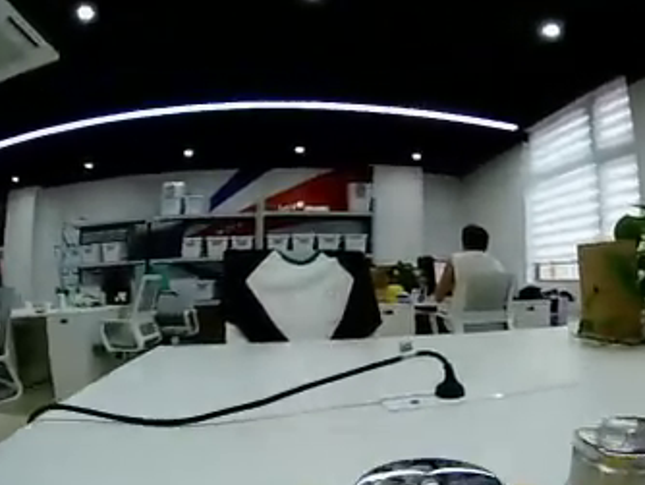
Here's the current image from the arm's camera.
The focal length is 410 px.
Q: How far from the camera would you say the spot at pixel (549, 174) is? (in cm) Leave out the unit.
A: 363
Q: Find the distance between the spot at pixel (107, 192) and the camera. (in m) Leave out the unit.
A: 5.17
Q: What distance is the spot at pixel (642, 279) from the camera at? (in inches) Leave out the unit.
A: 27
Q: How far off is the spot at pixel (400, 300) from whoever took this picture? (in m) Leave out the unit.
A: 2.91
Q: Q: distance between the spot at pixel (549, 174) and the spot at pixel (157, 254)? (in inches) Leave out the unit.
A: 151
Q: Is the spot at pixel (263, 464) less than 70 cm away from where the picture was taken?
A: yes
